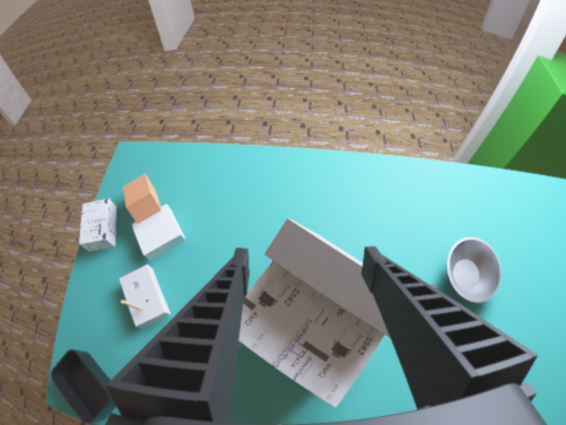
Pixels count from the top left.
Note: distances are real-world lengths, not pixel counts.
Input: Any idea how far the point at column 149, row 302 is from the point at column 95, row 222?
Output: 175 millimeters
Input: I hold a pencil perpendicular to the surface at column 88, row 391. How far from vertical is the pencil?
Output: 0 deg
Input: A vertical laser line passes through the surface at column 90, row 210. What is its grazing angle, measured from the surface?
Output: 90 deg
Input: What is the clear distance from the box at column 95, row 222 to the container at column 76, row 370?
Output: 176 millimeters
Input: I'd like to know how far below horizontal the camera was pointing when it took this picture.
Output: 64 deg
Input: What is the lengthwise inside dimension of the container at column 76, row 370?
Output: 100 millimeters
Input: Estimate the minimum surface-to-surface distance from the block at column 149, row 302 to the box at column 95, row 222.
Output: 69 millimeters
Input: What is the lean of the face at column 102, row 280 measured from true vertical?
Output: 90 deg
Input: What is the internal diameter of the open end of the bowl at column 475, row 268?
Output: 100 millimeters
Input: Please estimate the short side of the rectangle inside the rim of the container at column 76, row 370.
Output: 67 millimeters
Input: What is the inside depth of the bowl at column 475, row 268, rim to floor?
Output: 30 millimeters
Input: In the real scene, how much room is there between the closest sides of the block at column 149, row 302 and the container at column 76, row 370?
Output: 102 millimeters
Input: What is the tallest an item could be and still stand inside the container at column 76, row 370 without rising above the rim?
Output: 32 millimeters
